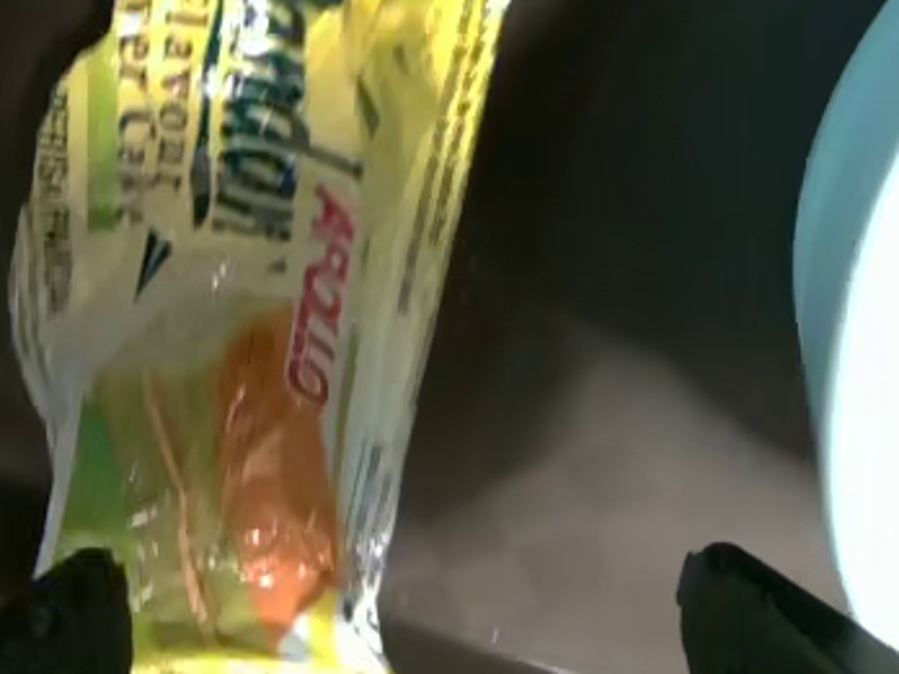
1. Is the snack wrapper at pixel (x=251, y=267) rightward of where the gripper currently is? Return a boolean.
False
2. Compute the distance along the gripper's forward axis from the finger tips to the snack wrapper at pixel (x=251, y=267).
23 mm
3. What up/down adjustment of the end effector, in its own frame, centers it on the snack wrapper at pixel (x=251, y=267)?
Up 30 mm
